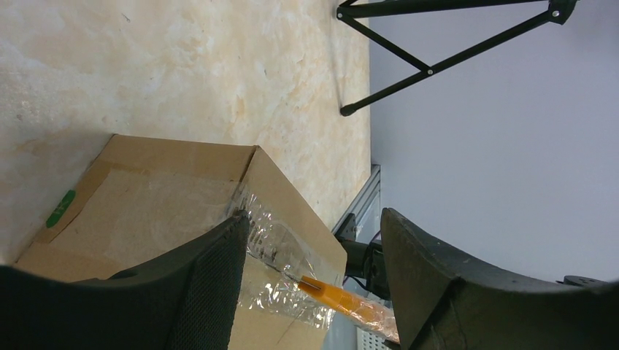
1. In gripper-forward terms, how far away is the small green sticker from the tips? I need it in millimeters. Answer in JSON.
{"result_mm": 20}
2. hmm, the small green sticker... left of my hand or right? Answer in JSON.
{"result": "left"}
